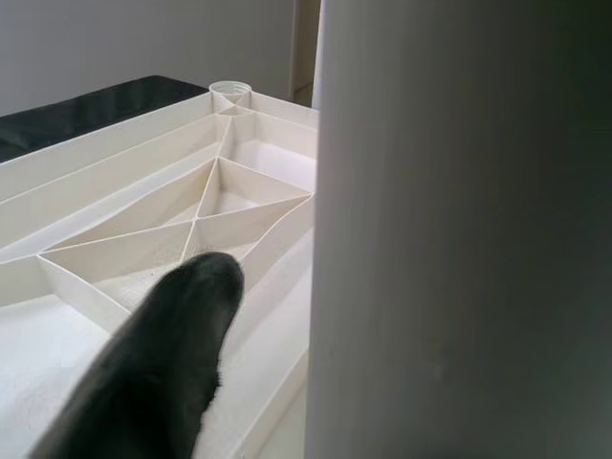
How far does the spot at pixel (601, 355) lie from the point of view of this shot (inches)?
2.1
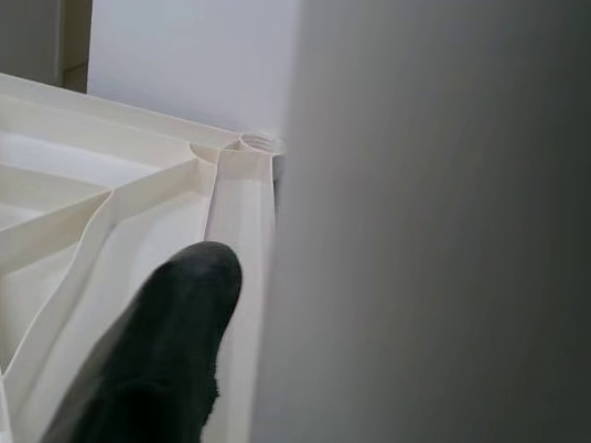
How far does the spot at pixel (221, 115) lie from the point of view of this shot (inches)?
18.4
